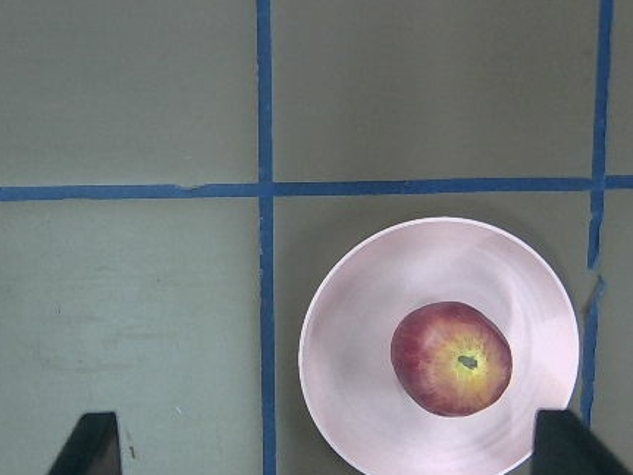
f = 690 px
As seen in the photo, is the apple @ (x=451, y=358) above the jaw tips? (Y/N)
Y
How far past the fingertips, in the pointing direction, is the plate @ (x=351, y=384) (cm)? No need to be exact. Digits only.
33
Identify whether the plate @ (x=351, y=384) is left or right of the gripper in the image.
right
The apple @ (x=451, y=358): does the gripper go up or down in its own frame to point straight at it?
down
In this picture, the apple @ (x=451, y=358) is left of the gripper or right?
right
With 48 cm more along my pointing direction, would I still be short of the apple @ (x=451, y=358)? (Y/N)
N
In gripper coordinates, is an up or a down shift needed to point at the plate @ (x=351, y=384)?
down
